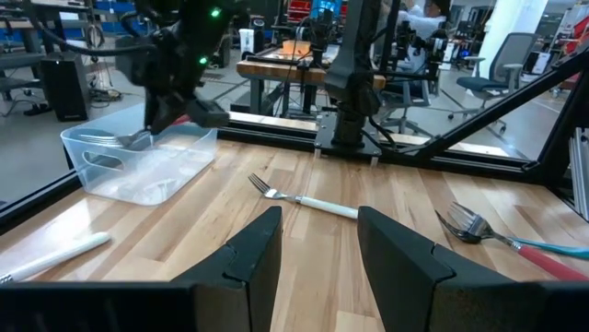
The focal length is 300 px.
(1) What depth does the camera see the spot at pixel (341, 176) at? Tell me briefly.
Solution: The spot at pixel (341, 176) sits about 50.2 centimetres away.
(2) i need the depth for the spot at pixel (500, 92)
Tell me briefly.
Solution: Depth: 346.9 centimetres.
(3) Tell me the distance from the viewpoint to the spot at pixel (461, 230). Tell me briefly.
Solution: I'd estimate 39.2 centimetres.
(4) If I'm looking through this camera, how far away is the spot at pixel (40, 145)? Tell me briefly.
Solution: 241.3 centimetres.
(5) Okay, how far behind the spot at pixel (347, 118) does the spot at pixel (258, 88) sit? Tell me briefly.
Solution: Looks like 111.7 centimetres.
